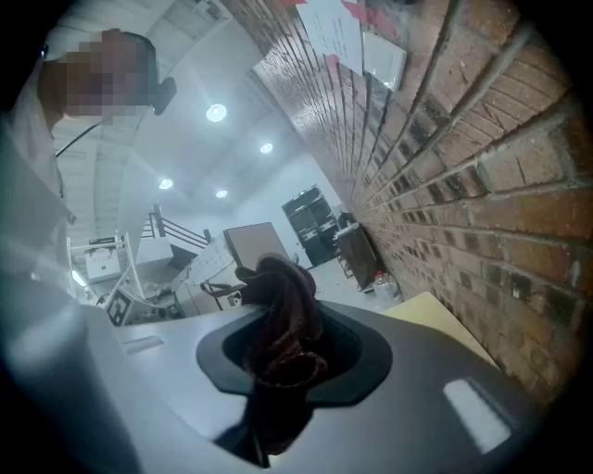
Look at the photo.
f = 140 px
the spot at pixel (338, 297) camera distance: 2.4m.
the spot at pixel (286, 158) depth from viewpoint: 5.6m.
further back: the spot at pixel (368, 208) or the spot at pixel (228, 188): The spot at pixel (228, 188).
line length the spot at pixel (228, 188) to the spot at pixel (368, 208): 6.3m.
